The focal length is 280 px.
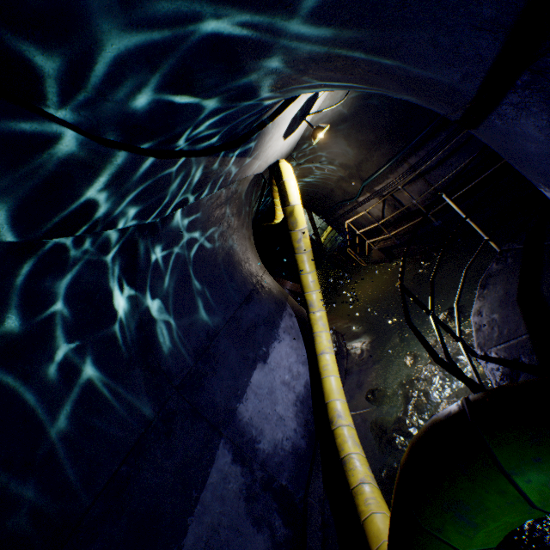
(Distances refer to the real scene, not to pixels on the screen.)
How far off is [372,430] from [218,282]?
371 cm

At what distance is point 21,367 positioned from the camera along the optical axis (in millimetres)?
2125

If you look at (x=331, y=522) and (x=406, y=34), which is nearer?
(x=406, y=34)

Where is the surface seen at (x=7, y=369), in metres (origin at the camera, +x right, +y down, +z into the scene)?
(-1.97, 0.70, 2.02)

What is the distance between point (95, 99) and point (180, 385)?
3472mm

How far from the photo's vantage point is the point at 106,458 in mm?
2658

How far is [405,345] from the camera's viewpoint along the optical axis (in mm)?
5766

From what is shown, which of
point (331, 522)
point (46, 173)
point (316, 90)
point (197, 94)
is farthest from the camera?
point (331, 522)

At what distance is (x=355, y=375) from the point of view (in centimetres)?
588

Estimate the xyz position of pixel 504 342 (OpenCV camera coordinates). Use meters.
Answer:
(2.48, 0.73, 2.96)

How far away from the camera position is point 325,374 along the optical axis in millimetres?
5230

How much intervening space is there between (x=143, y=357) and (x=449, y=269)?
264 inches

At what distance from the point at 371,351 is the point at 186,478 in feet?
15.0

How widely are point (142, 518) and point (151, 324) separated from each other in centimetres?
203

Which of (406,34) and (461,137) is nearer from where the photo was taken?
(406,34)

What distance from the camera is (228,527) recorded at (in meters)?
3.10

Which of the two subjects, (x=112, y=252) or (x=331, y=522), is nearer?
(x=112, y=252)

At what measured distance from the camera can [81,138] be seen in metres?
1.53

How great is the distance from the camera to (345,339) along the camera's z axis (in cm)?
718

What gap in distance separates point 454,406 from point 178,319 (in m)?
3.72

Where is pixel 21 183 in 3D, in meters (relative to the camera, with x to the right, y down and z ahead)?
(-1.32, -0.48, 1.43)

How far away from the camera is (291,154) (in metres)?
7.56

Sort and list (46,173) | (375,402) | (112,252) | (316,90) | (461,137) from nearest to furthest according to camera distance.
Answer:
(46,173)
(316,90)
(112,252)
(375,402)
(461,137)
